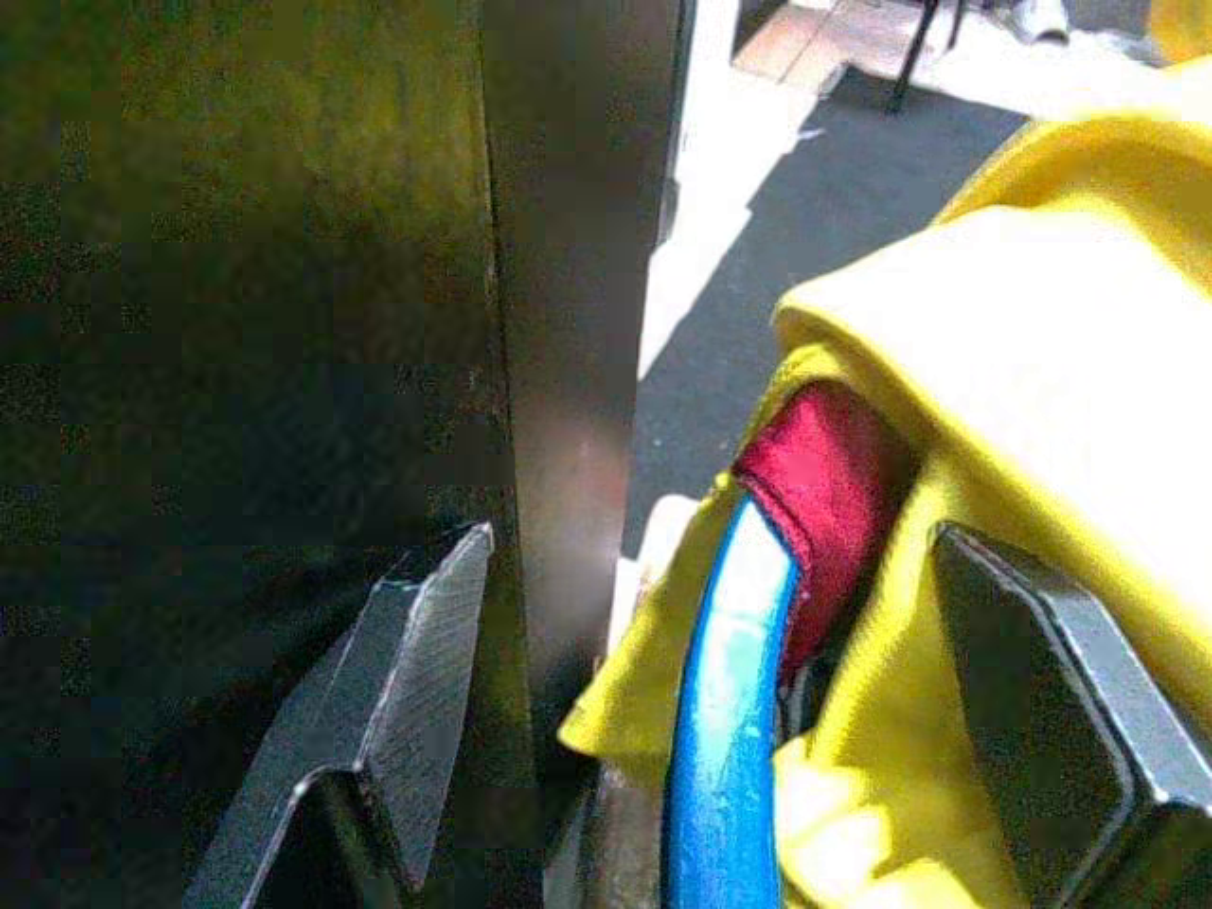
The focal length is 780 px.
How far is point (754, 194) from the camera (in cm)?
107.6
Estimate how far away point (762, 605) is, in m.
0.10
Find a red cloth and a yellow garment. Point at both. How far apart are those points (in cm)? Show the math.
Red cloth: pixel (826, 472), depth ≈ 11.4 cm
Yellow garment: pixel (1029, 339), depth ≈ 10.9 cm
Difference in the image plane ≈ 3.3 cm
Depth difference = 11.4 - 10.9 = 0.5 cm
Straight-line distance = sqrt(difference in the image plane^2 + depth difference^2) = sqrt(3.3^2 + 0.5^2) = 3.3 cm
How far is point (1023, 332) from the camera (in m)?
0.11
